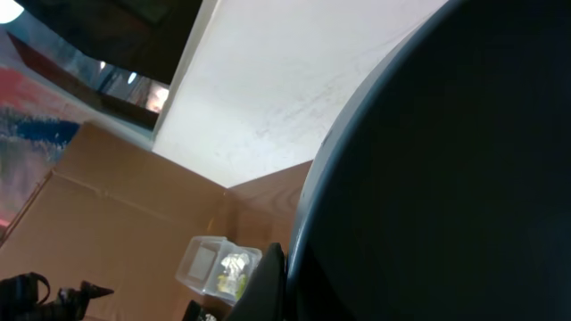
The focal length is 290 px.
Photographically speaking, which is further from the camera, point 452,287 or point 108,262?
point 108,262

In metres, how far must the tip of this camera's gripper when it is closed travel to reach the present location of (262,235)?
0.690

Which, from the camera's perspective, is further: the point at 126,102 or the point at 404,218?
the point at 126,102

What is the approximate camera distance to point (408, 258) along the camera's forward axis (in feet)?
0.389

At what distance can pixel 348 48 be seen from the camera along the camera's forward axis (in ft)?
1.281

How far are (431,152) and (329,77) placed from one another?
1.190 feet

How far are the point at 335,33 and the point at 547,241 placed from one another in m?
0.323

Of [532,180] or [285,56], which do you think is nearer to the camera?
[532,180]

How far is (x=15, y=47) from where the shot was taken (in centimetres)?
88.9

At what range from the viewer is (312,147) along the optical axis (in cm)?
67.5

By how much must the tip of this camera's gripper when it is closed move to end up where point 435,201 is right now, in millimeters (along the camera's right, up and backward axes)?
(62, 18, -22)

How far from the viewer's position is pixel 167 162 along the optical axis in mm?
1192

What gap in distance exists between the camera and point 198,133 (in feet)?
2.777

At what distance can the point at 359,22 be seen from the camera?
0.352 metres

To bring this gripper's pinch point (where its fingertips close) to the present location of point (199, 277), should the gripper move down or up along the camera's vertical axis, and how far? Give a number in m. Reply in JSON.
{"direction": "down", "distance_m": 0.290}

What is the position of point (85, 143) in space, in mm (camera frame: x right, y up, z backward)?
(-734, 59, -1065)

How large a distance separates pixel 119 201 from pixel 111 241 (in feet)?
0.467

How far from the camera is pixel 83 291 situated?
0.708 metres

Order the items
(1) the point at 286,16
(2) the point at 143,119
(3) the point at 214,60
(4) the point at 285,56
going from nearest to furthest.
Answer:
1. (1) the point at 286,16
2. (4) the point at 285,56
3. (3) the point at 214,60
4. (2) the point at 143,119

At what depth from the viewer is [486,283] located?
0.130 metres

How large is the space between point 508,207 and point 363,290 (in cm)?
7.5

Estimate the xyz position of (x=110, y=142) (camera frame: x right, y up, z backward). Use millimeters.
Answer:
(-664, 65, -1107)

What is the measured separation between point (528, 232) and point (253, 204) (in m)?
0.828

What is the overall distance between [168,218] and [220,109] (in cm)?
67.9

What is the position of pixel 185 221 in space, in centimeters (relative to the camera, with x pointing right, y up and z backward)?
(-40.0, -25.6, -118.2)

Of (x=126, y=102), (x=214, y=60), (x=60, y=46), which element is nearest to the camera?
(x=214, y=60)

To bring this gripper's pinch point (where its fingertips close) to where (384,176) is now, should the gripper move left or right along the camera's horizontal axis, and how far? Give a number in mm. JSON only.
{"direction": "right", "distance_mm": 38}
